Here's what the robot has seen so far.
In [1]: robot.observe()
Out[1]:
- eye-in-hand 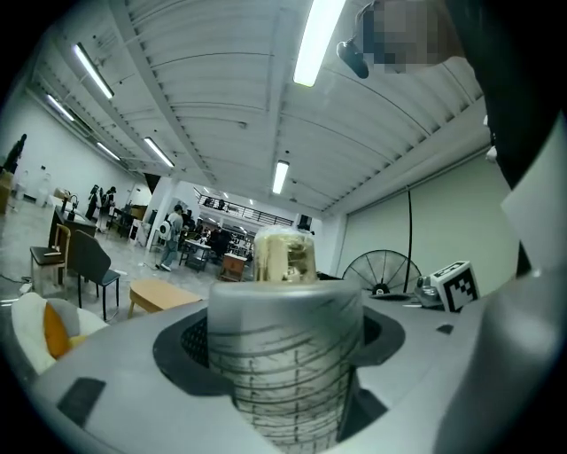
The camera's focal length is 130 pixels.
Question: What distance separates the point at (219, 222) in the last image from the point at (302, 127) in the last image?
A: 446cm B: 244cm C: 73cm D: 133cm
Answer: A

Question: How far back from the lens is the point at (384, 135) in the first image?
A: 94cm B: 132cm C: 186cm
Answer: B

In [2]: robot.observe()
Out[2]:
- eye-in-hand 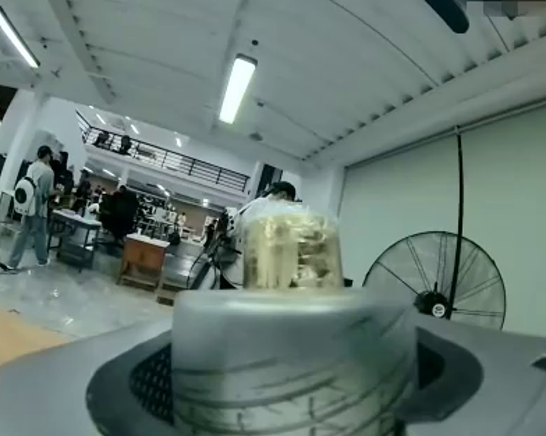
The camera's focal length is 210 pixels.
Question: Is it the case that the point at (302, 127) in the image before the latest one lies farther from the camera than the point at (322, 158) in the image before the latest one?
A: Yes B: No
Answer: B

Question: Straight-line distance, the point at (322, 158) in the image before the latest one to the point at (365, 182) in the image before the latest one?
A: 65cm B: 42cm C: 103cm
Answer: C

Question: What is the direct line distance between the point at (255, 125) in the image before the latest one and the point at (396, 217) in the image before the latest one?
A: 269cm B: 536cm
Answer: A

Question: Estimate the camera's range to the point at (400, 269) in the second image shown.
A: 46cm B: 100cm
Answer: B

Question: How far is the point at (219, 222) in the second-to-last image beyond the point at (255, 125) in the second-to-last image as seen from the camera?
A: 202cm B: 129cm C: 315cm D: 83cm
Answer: C

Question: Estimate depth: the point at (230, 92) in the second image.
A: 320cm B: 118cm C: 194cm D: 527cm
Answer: C

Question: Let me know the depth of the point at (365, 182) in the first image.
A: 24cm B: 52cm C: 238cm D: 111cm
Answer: C

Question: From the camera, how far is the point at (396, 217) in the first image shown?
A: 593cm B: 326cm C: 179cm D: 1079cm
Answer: C

